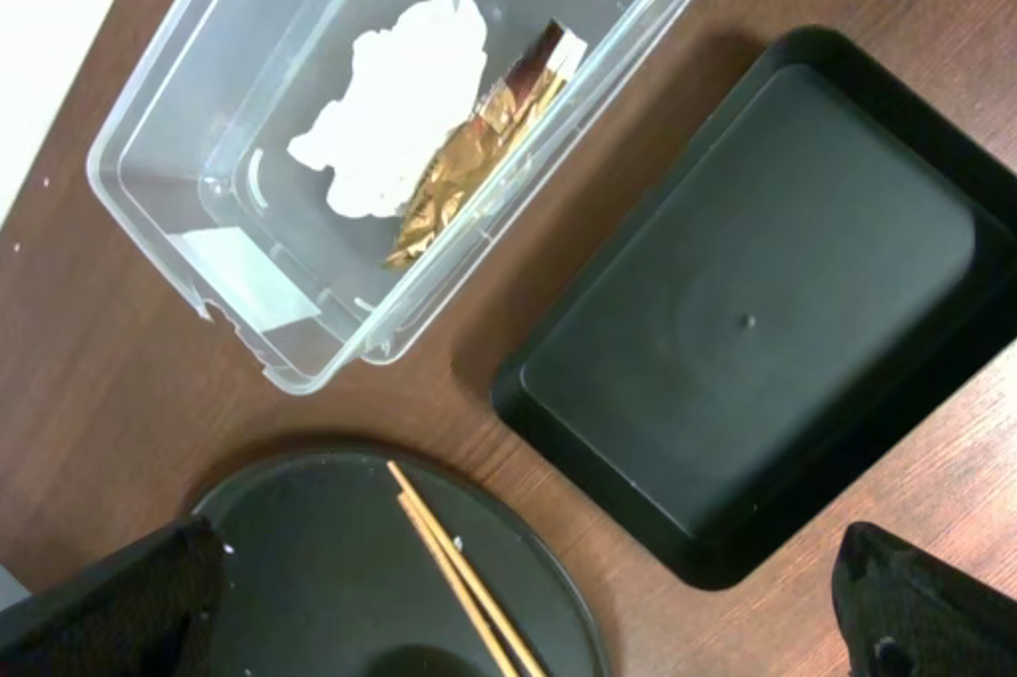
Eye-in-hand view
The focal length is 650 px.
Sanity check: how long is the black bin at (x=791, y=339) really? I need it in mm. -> The physical length of the black bin at (x=791, y=339) comes to roughly 286 millimeters.
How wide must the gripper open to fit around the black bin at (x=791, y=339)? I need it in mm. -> The real-world width of the black bin at (x=791, y=339) is close to 198 millimeters.
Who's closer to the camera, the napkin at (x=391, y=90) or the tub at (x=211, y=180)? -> In the comparison between the napkin at (x=391, y=90) and the tub at (x=211, y=180), the closer to the camera is the napkin.
